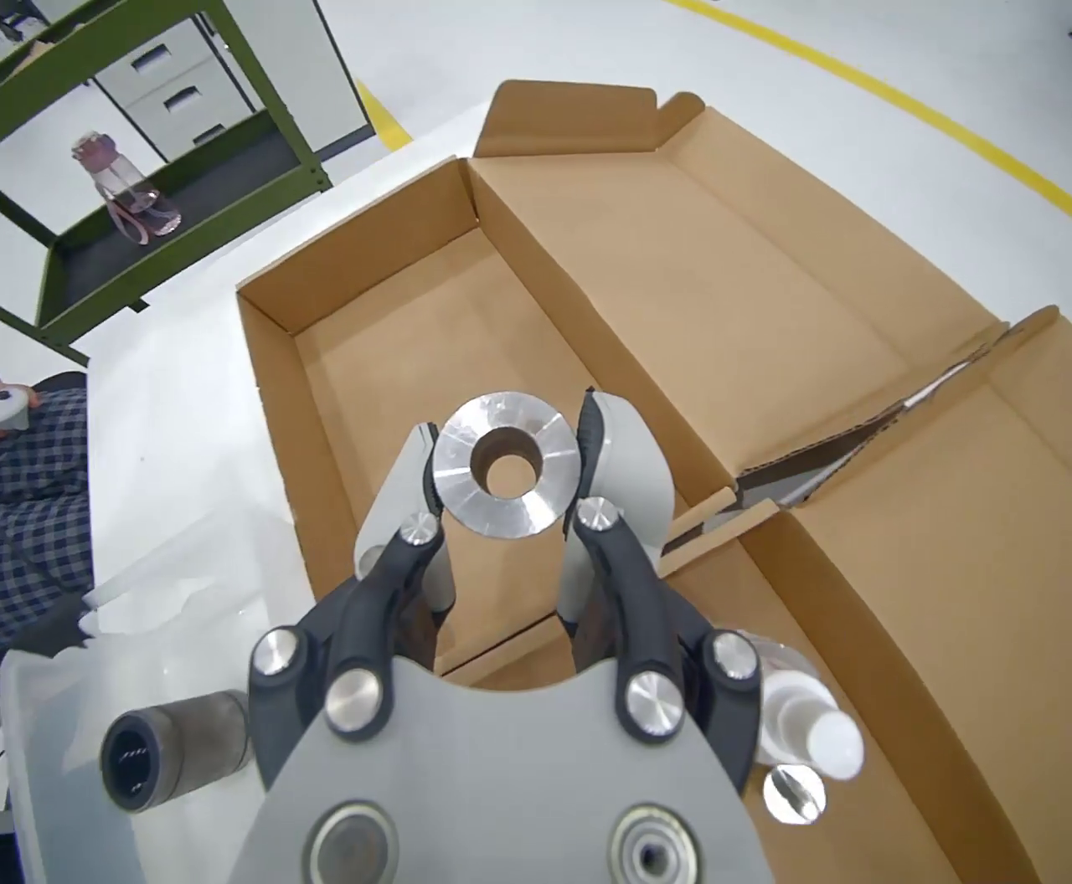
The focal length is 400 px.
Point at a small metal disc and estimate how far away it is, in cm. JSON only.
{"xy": [795, 793], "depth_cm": 14.7}
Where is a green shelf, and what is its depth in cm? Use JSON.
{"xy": [166, 183], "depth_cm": 87.7}
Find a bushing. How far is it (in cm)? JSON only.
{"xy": [166, 758], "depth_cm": 19.0}
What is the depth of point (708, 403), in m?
0.20
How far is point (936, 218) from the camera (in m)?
0.94
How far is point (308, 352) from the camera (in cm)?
35.5
